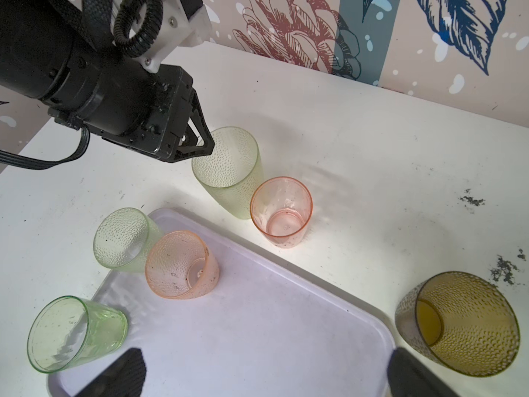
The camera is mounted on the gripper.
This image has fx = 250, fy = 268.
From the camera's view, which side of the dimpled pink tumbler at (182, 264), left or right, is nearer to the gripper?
Right.

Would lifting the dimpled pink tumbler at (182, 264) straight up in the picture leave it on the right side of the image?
No.

